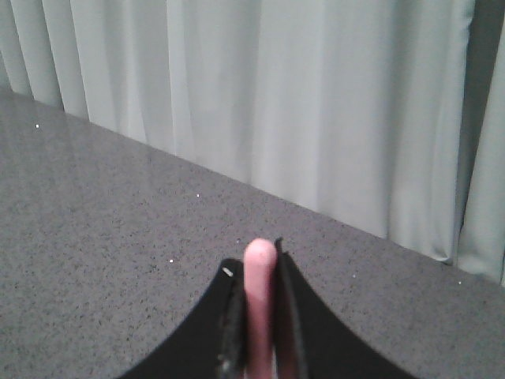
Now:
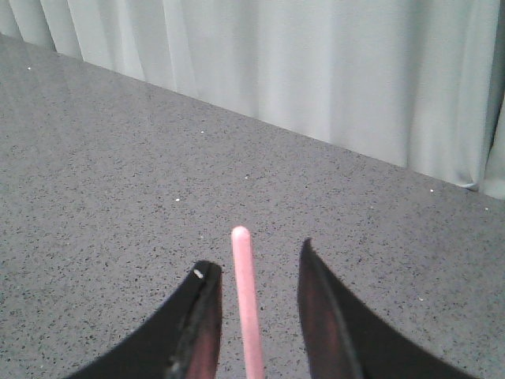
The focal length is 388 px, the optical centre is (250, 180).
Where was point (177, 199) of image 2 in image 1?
[171, 260]
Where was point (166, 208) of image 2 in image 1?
[159, 269]
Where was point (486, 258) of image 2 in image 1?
[458, 331]
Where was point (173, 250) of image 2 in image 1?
[165, 311]
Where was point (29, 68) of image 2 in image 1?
[37, 125]
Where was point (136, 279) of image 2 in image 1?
[128, 338]
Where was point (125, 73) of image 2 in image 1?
[128, 135]
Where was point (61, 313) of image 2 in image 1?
[54, 369]
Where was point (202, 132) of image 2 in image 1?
[198, 195]
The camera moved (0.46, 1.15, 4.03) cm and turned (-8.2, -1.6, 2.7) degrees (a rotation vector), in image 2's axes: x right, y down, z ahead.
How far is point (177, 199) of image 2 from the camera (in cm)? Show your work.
Match in image 1: (171, 260)
Lens distortion: small
Without the rotation = (171, 260) rotated by (8.2, 1.6, -2.7) degrees = (186, 206)
Shift in x = 186 - 177 = 9 px, too small to triangulate
Estimated depth ≈ 49.1 cm
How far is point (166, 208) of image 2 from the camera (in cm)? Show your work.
Match in image 1: (159, 269)
Lens distortion: small
Without the rotation = (159, 269) rotated by (8.2, 1.6, -2.7) degrees = (175, 215)
Shift in x = 175 - 166 = 9 px, too small to triangulate
Estimated depth ≈ 47.8 cm
